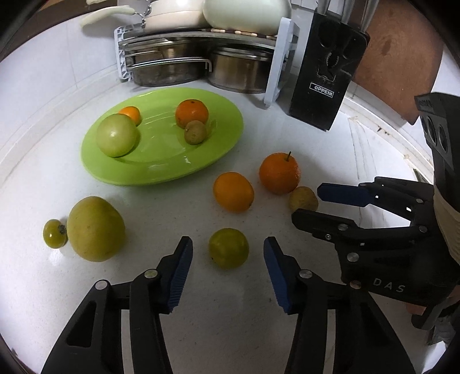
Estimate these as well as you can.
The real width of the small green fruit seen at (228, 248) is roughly 1.1in.
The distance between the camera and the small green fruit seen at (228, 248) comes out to 4.5in.
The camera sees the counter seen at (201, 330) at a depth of 3.9in.
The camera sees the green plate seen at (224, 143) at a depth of 7.3in.
